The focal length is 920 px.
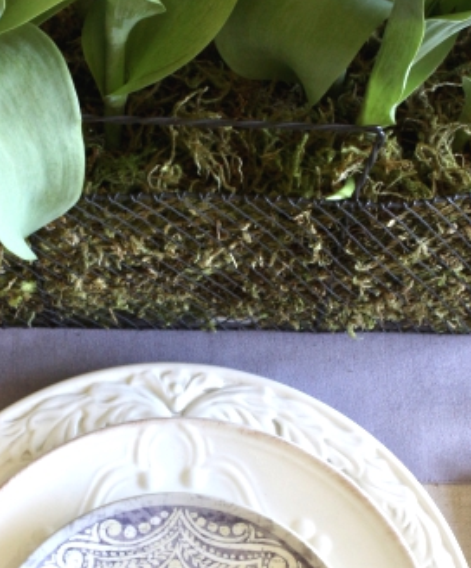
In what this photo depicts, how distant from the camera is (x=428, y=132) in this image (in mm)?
434

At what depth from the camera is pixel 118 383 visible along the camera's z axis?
0.50 metres

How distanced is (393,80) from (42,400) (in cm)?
25

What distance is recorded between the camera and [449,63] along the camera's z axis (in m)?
0.45

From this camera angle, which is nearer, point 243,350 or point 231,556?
point 231,556

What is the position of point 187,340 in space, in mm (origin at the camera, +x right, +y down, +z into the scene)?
(-28, 34, 549)

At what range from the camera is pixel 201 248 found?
441 millimetres

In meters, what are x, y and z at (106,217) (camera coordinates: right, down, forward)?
(-0.06, -0.03, 0.42)

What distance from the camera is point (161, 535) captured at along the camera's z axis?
45 cm

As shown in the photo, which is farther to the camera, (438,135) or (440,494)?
(440,494)

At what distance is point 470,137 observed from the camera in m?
0.45

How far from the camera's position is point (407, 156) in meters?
0.44

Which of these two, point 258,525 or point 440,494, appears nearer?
point 258,525

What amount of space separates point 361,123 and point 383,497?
0.66ft

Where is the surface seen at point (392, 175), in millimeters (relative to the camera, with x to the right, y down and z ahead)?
(71, -49, 431)

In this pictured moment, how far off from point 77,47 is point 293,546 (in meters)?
0.26

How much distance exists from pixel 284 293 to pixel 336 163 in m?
0.09

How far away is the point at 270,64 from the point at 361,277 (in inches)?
4.6

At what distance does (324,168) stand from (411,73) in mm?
54

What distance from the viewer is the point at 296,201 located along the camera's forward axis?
0.42 metres

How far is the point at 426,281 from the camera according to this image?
0.48 m
